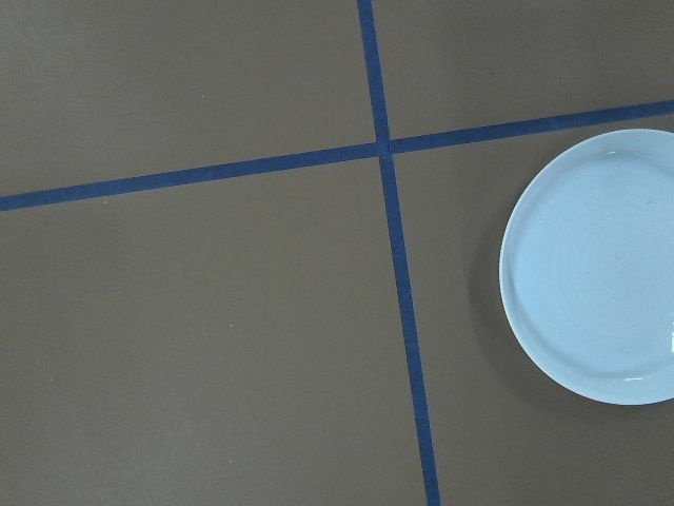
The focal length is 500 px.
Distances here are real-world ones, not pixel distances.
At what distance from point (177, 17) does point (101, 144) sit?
104mm

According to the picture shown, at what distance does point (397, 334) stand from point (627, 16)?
27.5cm

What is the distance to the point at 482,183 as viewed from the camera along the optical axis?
1.158ft

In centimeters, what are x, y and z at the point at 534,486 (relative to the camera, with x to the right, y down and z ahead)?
(14.6, 16.6, 36.7)

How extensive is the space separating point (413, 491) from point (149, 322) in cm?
23.1

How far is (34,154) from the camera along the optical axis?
353 mm

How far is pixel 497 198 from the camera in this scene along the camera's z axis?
354 millimetres

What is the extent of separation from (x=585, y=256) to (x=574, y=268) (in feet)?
0.036

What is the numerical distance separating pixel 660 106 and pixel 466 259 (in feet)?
0.570

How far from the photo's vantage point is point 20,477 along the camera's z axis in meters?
0.368

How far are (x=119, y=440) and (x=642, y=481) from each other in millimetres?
388

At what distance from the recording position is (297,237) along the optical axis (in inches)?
14.00

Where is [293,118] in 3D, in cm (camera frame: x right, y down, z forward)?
(-3.1, -10.1, 35.0)

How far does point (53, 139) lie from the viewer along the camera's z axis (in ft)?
1.155

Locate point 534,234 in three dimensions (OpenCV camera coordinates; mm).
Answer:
(140, -20, 353)

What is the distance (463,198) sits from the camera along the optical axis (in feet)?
1.160

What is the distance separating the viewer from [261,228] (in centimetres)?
35.5

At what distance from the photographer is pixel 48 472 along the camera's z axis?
1.205 feet
